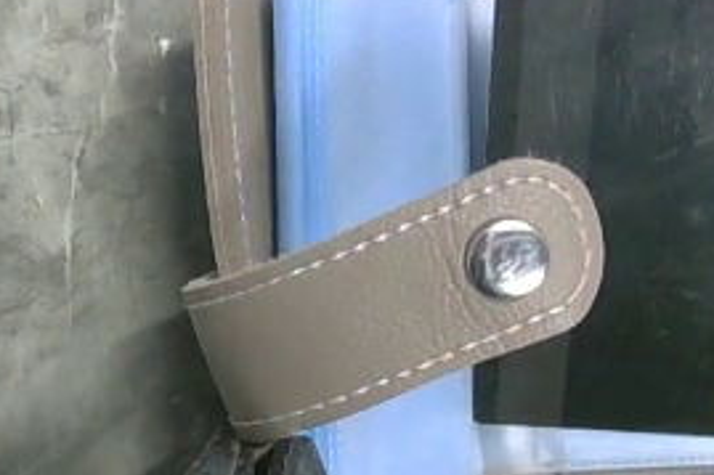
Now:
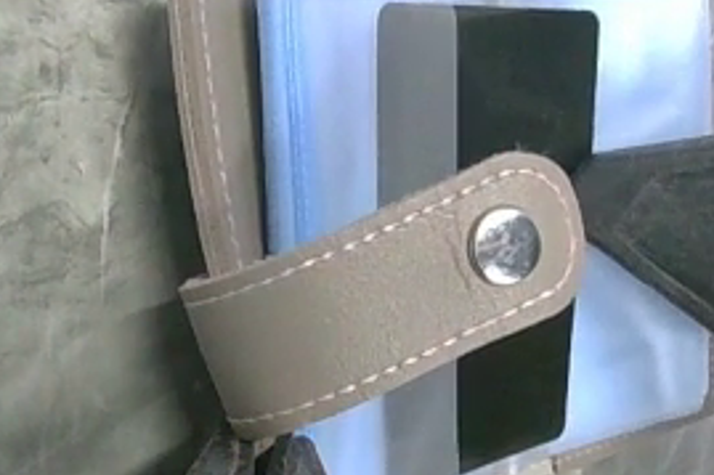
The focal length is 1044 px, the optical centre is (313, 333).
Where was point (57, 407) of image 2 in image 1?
[32, 428]
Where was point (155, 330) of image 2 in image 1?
[128, 348]
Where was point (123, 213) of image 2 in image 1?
[85, 240]
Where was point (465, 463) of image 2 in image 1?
moved
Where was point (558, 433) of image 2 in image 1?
moved
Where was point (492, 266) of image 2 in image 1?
moved
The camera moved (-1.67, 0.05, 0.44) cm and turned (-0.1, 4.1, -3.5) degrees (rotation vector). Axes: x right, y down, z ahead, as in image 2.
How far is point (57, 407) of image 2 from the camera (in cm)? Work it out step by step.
Same point in image 1: (32, 428)
Lens distortion: small
With the camera's turn undone = (32, 428) rotated by (0.1, -4.1, 3.5) degrees = (-55, 408)
Parallax in x = -55 − 57 = -112 px
Pixels from centre = -55 − 313 = -368 px
Depth = (focal length × move right − pixels from centre × move ahead) ÷ parallax = (1044 × (-1.67) − (-368) × 0.44) ÷ (-112) = (-1743.48 − (-161.92)) ÷ (-112) = -1581.56 ÷ (-112) = 14.1 cm
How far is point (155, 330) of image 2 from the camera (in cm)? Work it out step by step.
Same point in image 1: (128, 348)
Lens distortion: small
With the camera's turn undone = (128, 348) rotated by (0.1, -4.1, 3.5) degrees = (49, 333)
Parallax in x = 49 − 155 = -106 px
Pixels from centre = 49 − 313 = -264 px
Depth = (focal length × move right − pixels from centre × move ahead) ÷ parallax = (1044 × (-1.67) − (-264) × 0.44) ÷ (-106) = (-1743.48 − (-116.16)) ÷ (-106) = -1627.32 ÷ (-106) = 15.4 cm
